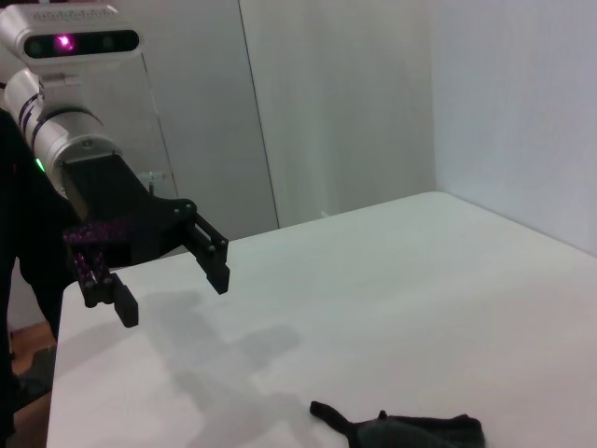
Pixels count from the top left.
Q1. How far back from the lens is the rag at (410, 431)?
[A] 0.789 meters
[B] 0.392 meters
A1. B

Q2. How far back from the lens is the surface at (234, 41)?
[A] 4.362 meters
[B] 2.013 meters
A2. B

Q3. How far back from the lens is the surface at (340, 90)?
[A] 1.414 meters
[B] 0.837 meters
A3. A

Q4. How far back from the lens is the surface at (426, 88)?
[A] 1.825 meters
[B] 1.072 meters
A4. B

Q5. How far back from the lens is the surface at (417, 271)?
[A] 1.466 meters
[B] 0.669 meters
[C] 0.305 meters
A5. B

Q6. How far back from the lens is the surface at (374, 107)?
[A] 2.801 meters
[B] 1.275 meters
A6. B

